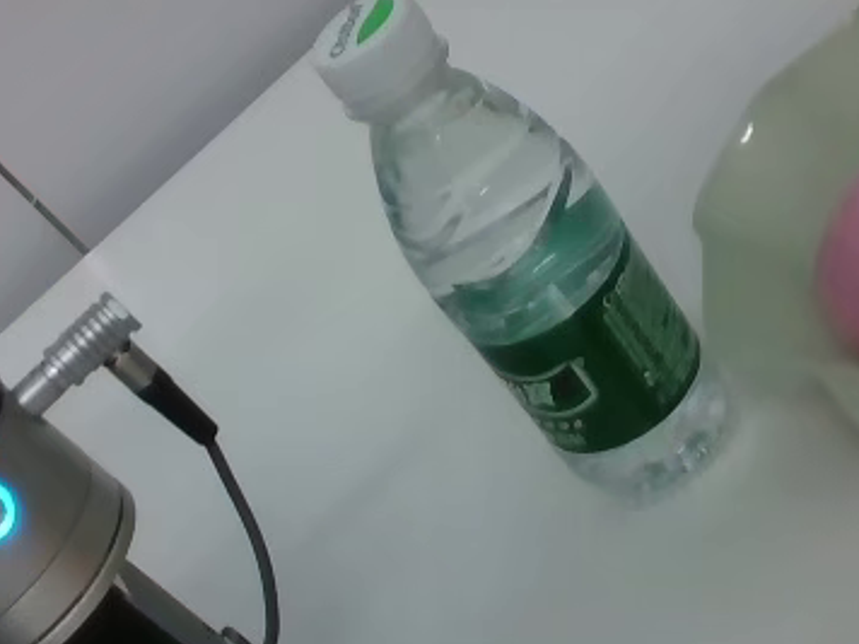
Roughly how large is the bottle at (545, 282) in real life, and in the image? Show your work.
Physical size: about 17.7 cm
Edges: (348, 10), (687, 476)
Size in the image = sqrt((687 - 348)^2 + (476 - 10)^2) = 576 px
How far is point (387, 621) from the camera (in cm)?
49.8
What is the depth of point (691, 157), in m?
0.585
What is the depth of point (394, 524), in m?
0.530
